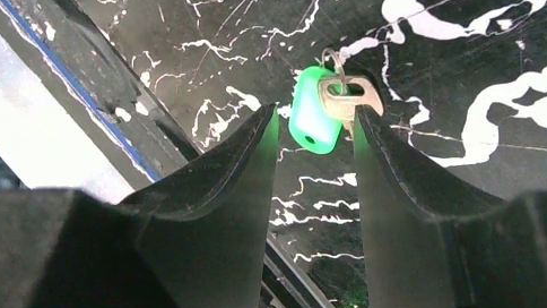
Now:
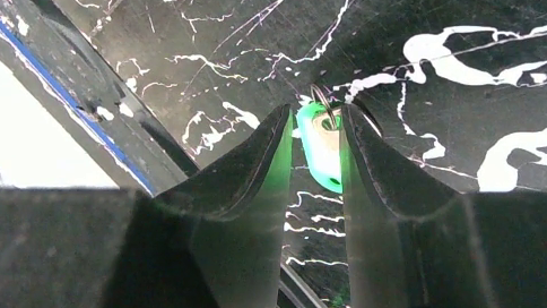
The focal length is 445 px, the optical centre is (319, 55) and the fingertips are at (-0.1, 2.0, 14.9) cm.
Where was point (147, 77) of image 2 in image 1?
[159, 69]
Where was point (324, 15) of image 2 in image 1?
out of view
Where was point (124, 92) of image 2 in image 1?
[140, 90]
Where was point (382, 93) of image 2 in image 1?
[367, 58]
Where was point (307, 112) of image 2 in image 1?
[312, 75]
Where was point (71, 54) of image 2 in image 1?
[92, 55]
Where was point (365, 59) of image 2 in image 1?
[349, 24]
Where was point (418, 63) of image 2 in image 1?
[396, 23]
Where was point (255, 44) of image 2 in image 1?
[252, 22]
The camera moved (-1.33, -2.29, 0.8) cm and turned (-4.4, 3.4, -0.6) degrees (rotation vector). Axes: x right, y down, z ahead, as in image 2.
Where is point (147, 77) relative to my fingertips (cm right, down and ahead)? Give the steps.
Same point in image 1: (159, 69)
Lens distortion: small
With the camera's turn undone = (159, 69) rotated by (4.4, -3.4, 0.6) degrees = (128, 33)
Parallax in y = 33 - 77 = -44 px
Pixels from centre = 33 - 55 = -22 px
Depth = (focal length * move down - pixels from centre * move ahead) / parallax = (445 * (-2.29) - (-22) * 0.8) / (-44) = (-1019.05 - (-17.6)) / (-44) = -1001.45 / (-44) = 22.8 cm
Right of the camera = (x - centre x) * depth / focal length = (147 - 319) * 22.8 / 445 = -8.8 cm
Down from the camera = (y - centre y) * depth / focal length = (77 - 55) * 22.8 / 445 = 1.1 cm
From the fingertips = (right, down, depth) - fingertips = (-8.8, 1.1, 22.8) - (-0.1, 2.0, 14.9) = (-8.7, -0.9, 7.9) cm
Between the fingers? no
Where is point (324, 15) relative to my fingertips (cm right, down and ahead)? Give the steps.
Same point in image 1: out of view, so can't triangulate
Depth ~ 13.9 cm
Right of the camera = (x - centre x) * depth / focal length = (324 - 319) * 13.9 / 445 = 0.2 cm
Down from the camera = (y - centre y) * depth / focal length = (15 - 55) * 13.9 / 445 = -1.2 cm
From the fingertips = (right, down, depth) - fingertips = (0.2, -1.2, 13.9) - (-0.1, 2.0, 14.9) = (0.3, -3.2, -1.0) cm
Between the fingers? no
